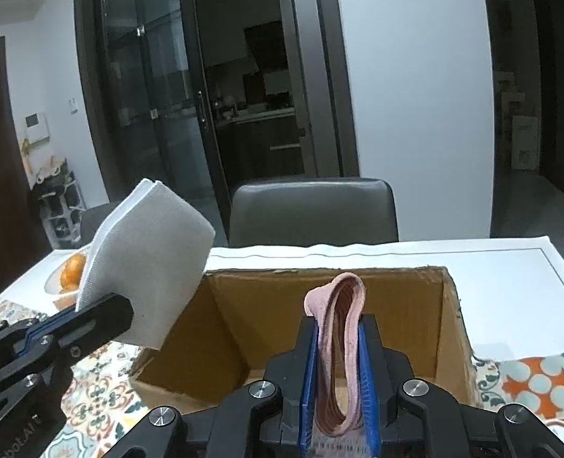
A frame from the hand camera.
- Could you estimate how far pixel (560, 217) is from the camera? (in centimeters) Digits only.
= 178.6
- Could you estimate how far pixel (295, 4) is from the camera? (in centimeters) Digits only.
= 130.7
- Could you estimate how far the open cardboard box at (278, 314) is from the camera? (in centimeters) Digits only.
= 31.3
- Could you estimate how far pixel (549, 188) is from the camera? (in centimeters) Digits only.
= 226.0
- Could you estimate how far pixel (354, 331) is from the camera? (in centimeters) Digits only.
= 11.2
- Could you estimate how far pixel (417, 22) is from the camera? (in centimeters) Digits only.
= 101.1
